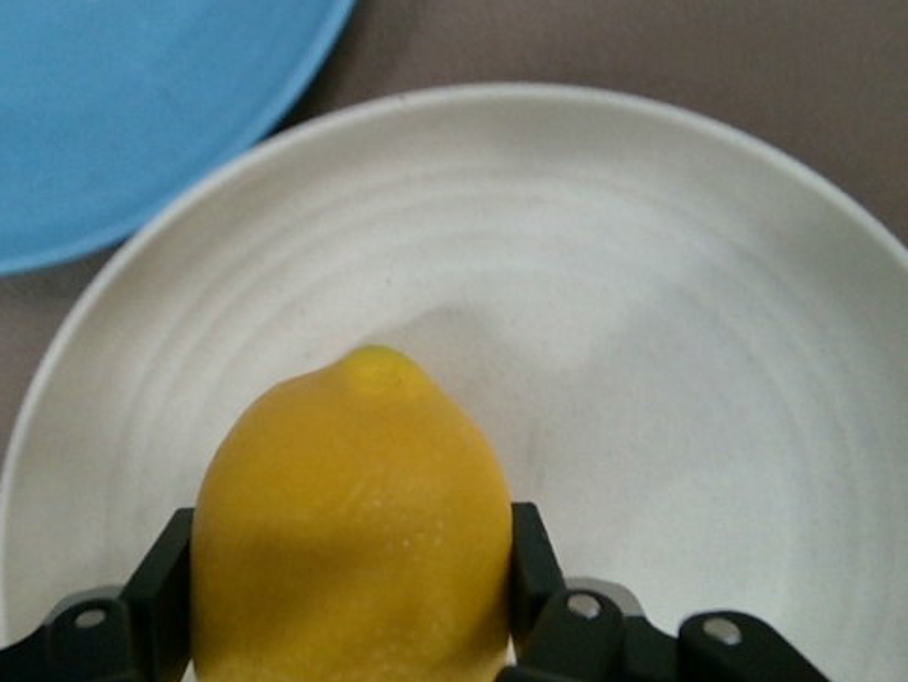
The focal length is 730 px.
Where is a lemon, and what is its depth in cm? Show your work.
Location: (351, 531)
Edge pixels: (193, 532), (510, 532)
Size in the image = 510 - 193 = 317 px
Real size: about 5.7 cm
Distance = focal length * real size / size in the image = 730 * 5.7 / 317 = 13.1 cm
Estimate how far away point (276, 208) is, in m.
0.157
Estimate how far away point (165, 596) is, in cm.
12.8
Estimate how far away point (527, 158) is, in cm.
15.6
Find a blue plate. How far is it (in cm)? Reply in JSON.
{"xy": [58, 15], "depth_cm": 17.3}
